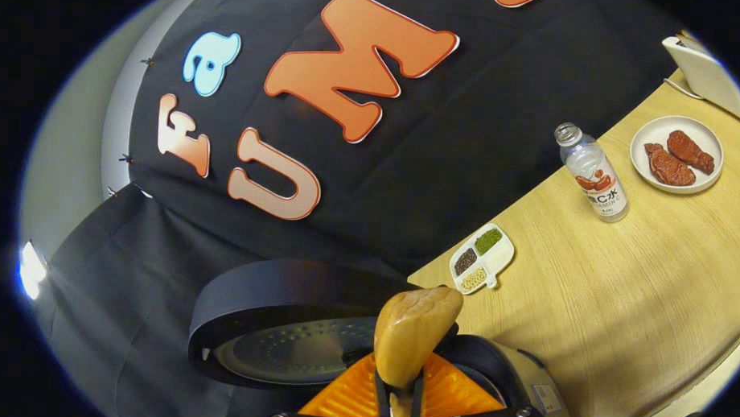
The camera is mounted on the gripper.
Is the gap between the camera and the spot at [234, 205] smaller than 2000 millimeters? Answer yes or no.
yes
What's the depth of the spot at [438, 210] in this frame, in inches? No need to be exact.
I'd say 27 inches.
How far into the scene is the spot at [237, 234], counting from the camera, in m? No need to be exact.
Around 0.94 meters.
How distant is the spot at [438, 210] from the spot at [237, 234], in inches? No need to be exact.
About 30 inches, straight-line.
